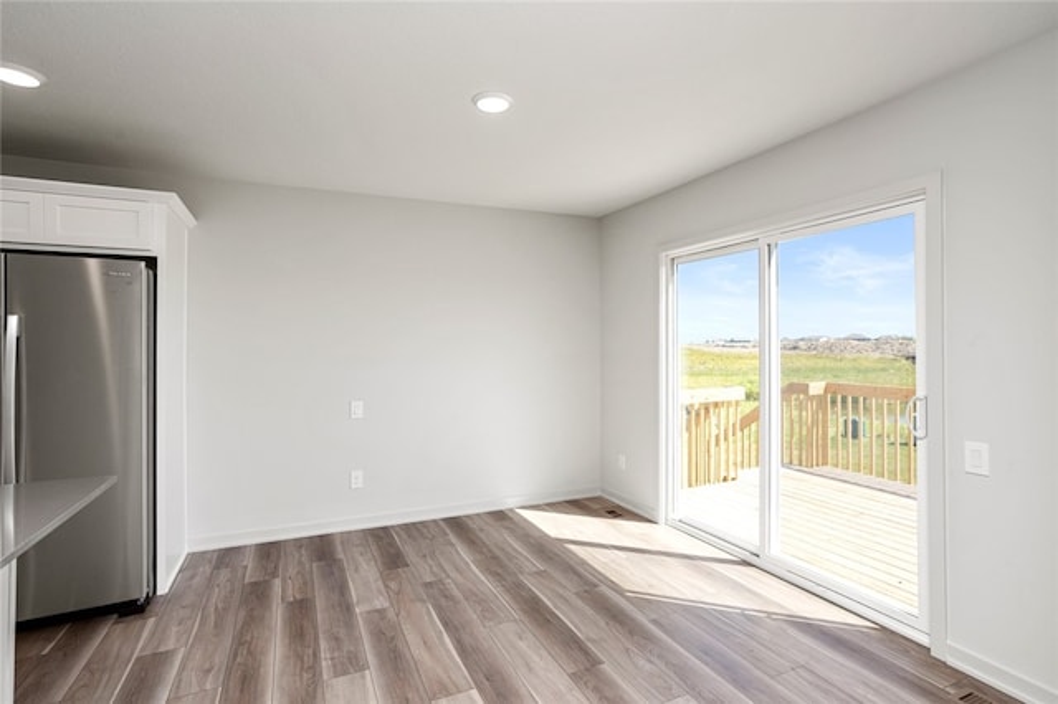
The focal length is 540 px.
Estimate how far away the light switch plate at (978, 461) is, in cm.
217.8
